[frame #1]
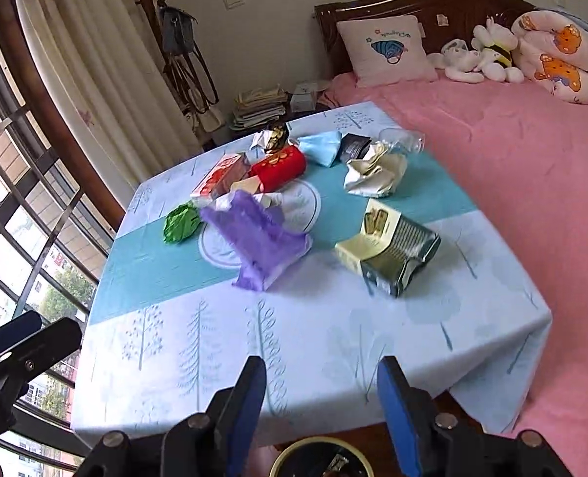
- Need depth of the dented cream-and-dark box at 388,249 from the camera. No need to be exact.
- Around 326 mm.
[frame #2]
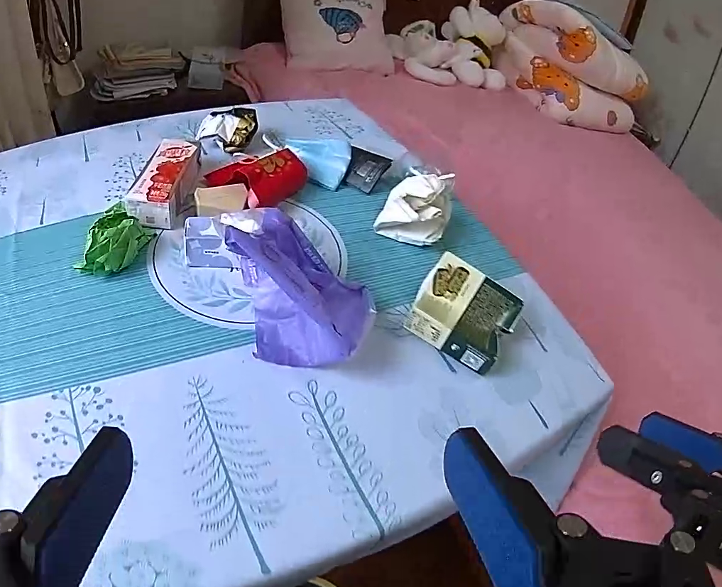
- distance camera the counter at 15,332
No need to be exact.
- Around 304 mm.
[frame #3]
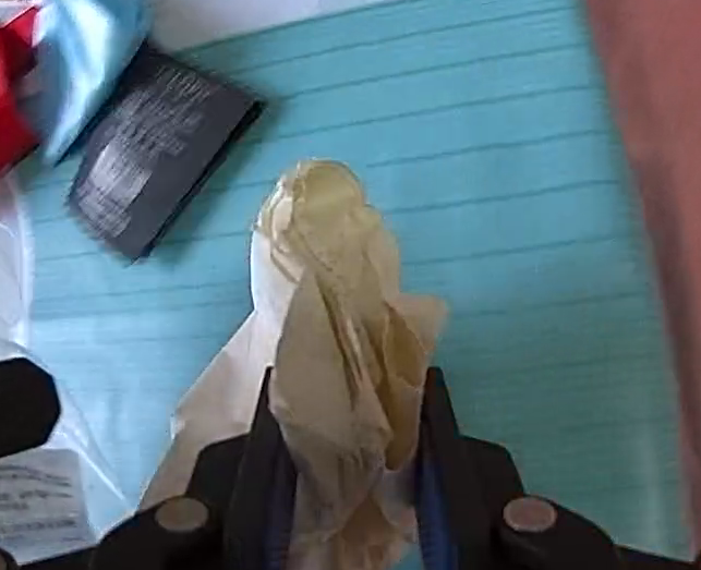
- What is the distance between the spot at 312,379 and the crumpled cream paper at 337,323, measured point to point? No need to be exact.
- Around 10 mm.
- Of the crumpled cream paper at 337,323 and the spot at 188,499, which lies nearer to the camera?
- The spot at 188,499.
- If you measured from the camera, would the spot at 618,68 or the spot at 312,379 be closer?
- The spot at 312,379.
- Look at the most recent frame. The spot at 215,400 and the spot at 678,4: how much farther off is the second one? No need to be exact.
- Around 213 mm.
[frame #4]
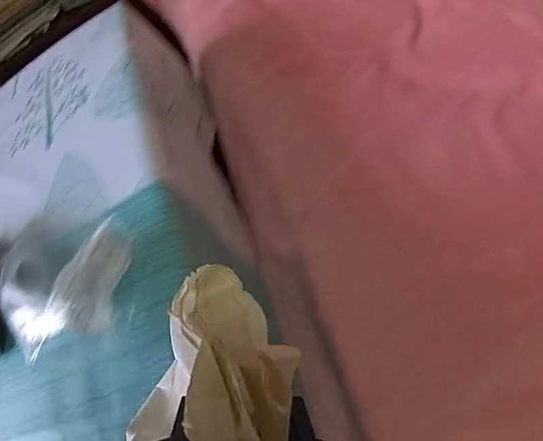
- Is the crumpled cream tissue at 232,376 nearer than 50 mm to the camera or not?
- No.
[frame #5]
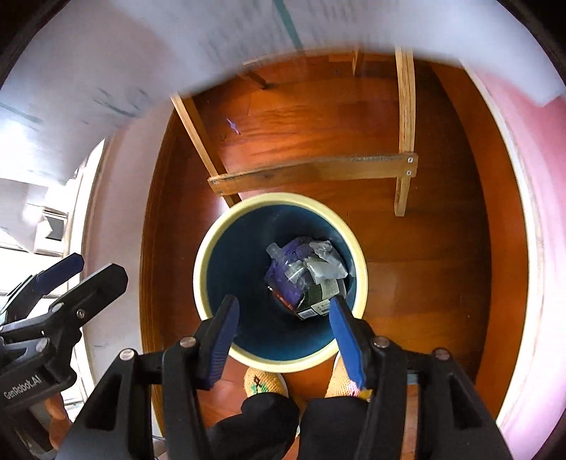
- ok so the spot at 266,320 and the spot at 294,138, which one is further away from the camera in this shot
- The spot at 294,138.
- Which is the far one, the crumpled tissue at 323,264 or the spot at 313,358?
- The crumpled tissue at 323,264.
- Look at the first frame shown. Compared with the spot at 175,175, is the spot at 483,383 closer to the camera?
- Yes.
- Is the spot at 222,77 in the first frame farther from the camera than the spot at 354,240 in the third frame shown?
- Yes.
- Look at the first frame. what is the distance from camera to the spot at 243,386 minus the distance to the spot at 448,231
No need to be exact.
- Around -249 mm.
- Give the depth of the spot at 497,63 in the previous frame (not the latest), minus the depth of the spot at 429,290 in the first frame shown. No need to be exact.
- 74 mm.
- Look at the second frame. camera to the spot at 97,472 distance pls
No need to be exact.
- Around 83 mm.
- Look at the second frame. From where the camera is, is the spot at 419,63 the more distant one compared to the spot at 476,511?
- Yes.
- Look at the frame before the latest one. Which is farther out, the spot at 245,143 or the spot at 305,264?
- The spot at 245,143.
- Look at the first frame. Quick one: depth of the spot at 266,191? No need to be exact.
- Around 488 mm.
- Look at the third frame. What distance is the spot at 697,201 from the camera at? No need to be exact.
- Around 300 mm.
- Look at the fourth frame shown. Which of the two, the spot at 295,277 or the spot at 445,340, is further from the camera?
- The spot at 295,277.
